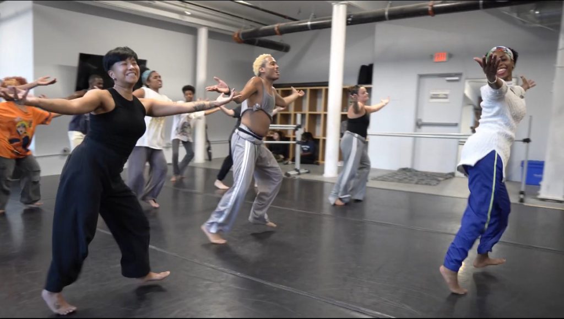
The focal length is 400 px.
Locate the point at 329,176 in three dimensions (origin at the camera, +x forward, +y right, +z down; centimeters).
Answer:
(684, 80, 28)

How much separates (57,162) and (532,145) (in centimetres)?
792

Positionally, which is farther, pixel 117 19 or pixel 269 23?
pixel 269 23

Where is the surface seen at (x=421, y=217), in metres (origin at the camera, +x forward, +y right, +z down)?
(4.16, 1.44, 0.60)

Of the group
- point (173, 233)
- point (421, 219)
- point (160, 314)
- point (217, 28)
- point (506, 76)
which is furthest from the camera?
point (217, 28)

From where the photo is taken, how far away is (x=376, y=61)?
27.2 feet

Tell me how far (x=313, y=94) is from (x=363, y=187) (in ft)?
16.2

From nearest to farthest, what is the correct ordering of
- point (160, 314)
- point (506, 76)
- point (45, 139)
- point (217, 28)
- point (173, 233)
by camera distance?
point (160, 314)
point (506, 76)
point (173, 233)
point (45, 139)
point (217, 28)

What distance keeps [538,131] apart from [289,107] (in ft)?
17.2

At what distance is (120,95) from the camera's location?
6.59 feet

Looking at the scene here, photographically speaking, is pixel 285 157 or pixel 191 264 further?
pixel 285 157

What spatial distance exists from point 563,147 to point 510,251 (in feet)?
9.39

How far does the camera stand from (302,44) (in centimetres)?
1000

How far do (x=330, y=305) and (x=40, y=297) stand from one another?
1.50 m

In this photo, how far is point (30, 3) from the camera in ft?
20.8

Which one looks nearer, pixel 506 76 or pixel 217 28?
pixel 506 76

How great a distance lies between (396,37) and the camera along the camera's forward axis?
802 centimetres

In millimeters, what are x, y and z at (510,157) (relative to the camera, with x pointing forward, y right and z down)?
(6926, 3924, -28)

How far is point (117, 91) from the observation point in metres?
2.01

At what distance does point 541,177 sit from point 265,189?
5183 mm

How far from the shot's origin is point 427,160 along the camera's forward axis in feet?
25.6

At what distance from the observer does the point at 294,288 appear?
227 centimetres

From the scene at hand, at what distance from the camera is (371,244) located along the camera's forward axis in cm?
316
